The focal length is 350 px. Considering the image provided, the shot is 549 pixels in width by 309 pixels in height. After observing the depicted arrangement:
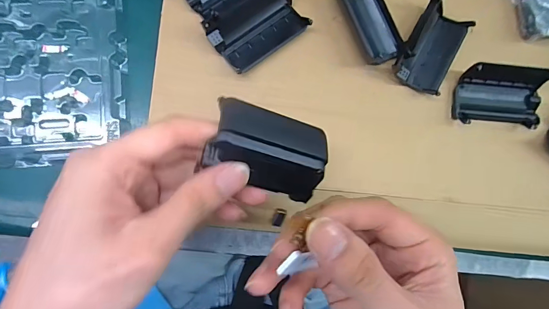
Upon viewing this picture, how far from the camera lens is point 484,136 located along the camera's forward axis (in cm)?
29.6

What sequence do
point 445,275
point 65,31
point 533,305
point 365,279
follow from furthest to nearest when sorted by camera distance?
1. point 533,305
2. point 65,31
3. point 445,275
4. point 365,279

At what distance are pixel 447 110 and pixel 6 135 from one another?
13.49 inches

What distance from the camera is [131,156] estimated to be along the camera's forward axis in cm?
16.3

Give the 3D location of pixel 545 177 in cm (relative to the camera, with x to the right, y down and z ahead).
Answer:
(22.5, 1.8, 30.0)

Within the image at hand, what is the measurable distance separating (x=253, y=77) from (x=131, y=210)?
14.5 cm

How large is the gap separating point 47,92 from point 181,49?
4.17 inches

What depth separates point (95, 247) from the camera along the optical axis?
5.94 inches

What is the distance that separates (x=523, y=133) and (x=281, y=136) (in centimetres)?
22.3

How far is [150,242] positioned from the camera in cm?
15.8

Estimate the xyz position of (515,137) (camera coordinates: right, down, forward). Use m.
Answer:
(0.198, -0.014, 0.295)

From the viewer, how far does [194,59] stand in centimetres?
26.4

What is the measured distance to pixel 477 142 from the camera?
0.30m

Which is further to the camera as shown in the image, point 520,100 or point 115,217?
point 520,100

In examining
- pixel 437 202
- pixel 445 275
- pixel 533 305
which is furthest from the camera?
pixel 533 305

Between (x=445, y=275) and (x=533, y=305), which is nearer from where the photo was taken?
(x=445, y=275)

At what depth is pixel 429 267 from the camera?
181 millimetres

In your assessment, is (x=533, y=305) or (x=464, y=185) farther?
(x=533, y=305)

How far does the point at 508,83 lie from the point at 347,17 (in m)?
0.14

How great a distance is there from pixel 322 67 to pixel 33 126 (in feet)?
0.74

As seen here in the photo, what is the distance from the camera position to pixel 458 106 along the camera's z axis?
0.29 m

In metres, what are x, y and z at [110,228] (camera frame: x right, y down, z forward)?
(-0.074, 0.033, 0.156)

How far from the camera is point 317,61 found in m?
0.28
